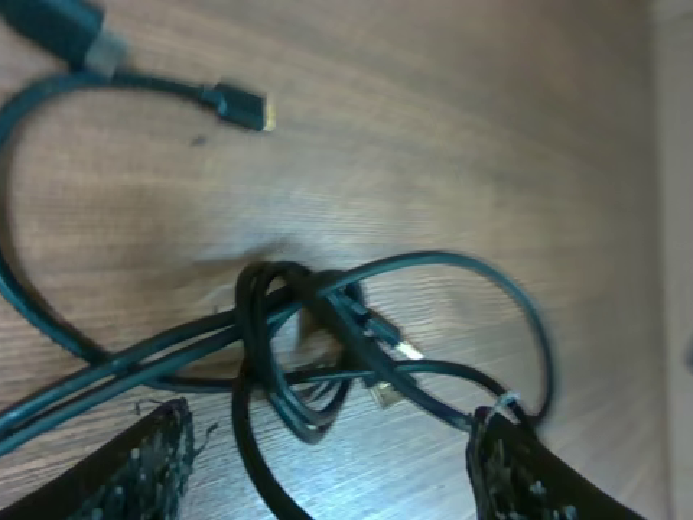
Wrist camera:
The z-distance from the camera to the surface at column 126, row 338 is 162 mm.
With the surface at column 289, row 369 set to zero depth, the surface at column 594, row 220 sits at 267 mm.
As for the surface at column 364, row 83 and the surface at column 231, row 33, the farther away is the surface at column 364, row 83.
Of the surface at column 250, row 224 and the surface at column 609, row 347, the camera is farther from the surface at column 609, row 347.
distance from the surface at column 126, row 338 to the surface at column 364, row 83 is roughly 172 mm
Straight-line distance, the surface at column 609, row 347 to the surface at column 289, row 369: 430 mm.
